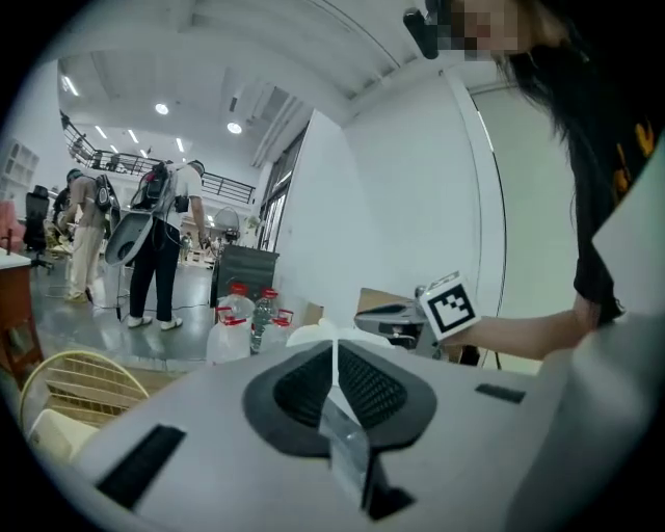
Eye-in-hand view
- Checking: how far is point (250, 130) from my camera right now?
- 4.28 metres
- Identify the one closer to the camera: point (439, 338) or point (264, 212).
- point (439, 338)
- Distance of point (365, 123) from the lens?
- 1.18 metres
